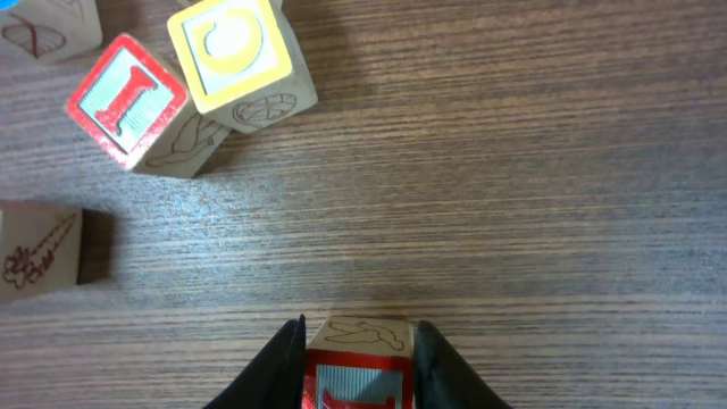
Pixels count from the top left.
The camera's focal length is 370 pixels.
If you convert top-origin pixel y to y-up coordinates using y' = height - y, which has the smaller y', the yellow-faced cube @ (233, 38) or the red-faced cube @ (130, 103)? the red-faced cube
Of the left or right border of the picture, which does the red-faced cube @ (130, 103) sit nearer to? left
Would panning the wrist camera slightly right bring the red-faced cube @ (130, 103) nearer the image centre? no
